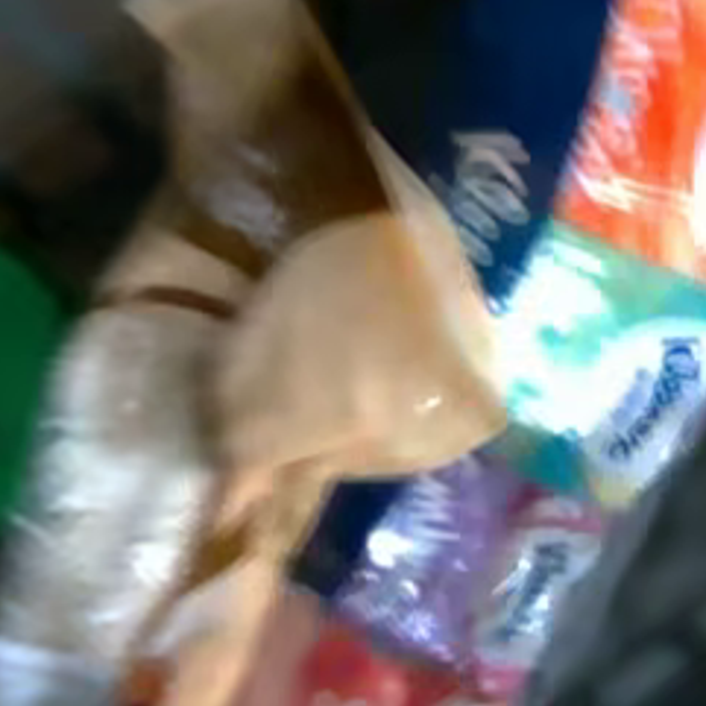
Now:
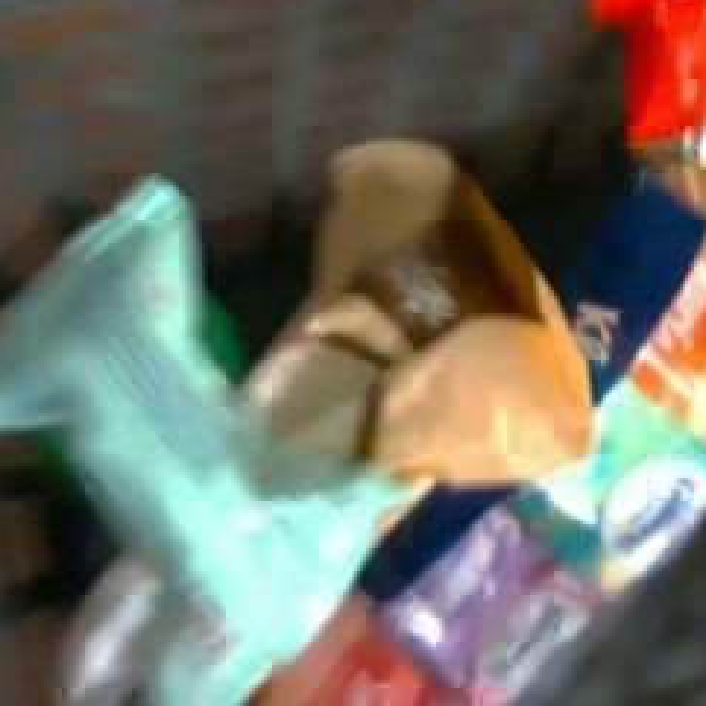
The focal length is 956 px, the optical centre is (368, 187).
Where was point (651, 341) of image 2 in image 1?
[576, 162]
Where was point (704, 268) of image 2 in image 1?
[627, 31]
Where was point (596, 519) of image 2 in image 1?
[570, 427]
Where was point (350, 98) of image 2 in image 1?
out of view
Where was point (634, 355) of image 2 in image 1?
[554, 194]
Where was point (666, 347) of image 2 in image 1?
[601, 164]
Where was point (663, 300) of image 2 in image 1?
[575, 99]
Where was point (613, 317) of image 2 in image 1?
[511, 144]
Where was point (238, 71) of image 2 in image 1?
out of view
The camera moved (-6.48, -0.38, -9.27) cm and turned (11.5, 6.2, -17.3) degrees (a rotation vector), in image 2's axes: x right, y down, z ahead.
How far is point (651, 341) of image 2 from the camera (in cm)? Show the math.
Same point in image 1: (576, 162)
Lens distortion: small
Corrected for the turn = (576, 162) rotated by (-11.5, -6.2, 17.3) degrees = (443, 400)
Shift in x = 443 - 651 = -208 px
Pixels from centre = 443 - 368 = 75 px
Depth = (focal length × move right - pixels from centre × move ahead) / shift = (956 × (-6.48) - 75 × (-9.27)) / (-208) = (-6194.88 - (-695.25)) / (-208) = -5499.63 / (-208) = 26.4 cm
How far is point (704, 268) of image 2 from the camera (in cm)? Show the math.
Same point in image 1: (627, 31)
Lens distortion: small
Corrected for the turn = (627, 31) rotated by (-11.5, -6.2, 17.3) degrees = (524, 289)
Shift in x = 524 - 704 = -180 px
Pixels from centre = 524 - 368 = 156 px
Depth = (focal length × move right - pixels from centre × move ahead) / shift = (956 × (-6.48) - 156 × (-9.27)) / (-180) = (-6194.88 - (-1446.12)) / (-180) = -4748.76 / (-180) = 26.4 cm
